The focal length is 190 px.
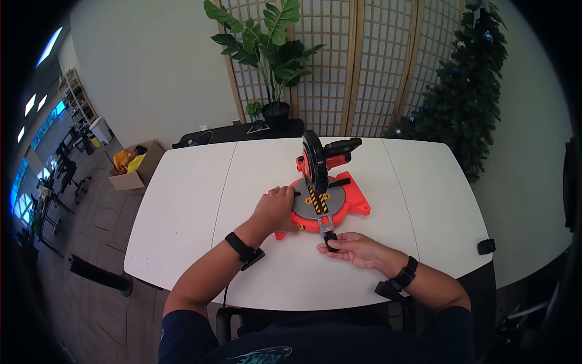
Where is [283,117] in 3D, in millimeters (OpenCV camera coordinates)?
(-75, -456, 1210)

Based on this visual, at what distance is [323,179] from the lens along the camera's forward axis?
36.1 cm

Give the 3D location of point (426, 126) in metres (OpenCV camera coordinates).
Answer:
(0.753, -0.335, 0.832)

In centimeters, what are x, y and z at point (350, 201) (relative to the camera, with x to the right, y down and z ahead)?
(14.3, 4.3, 46.5)

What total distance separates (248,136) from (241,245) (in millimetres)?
971

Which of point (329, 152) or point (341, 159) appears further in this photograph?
point (341, 159)

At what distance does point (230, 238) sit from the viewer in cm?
34.9

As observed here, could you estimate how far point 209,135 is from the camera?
1268 millimetres

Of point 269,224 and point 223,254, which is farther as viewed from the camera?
point 269,224

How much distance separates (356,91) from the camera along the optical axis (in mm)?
1109

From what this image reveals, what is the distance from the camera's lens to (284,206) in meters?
0.423

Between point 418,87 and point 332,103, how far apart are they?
0.712 metres

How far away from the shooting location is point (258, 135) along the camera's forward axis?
47.11 inches

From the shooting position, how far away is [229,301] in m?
0.386

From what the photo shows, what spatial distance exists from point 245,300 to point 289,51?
118.2 centimetres

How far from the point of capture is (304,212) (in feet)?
1.510

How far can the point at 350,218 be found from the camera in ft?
1.637

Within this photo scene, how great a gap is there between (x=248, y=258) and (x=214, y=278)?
3.39 inches

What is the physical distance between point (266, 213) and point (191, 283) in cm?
21.6

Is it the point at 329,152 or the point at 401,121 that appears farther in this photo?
the point at 401,121

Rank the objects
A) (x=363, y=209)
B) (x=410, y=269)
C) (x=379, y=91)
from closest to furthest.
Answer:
1. (x=410, y=269)
2. (x=363, y=209)
3. (x=379, y=91)

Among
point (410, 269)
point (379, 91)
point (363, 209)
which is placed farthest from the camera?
point (379, 91)

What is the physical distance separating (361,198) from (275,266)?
28.4 cm
